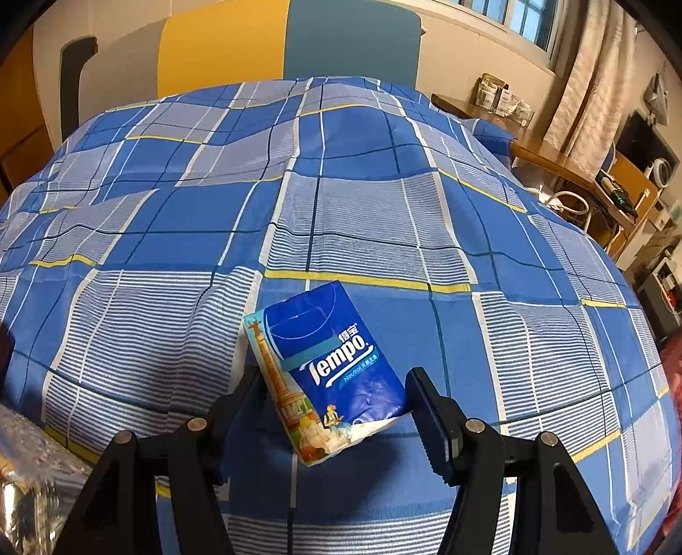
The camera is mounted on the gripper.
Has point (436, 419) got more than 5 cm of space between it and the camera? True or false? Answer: true
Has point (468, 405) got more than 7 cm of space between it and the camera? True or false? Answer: true
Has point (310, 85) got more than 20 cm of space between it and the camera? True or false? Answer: true
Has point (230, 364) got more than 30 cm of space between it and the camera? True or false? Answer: false
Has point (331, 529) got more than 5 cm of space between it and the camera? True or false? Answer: true
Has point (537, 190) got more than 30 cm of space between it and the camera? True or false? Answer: true
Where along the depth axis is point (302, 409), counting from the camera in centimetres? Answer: about 9.4 cm
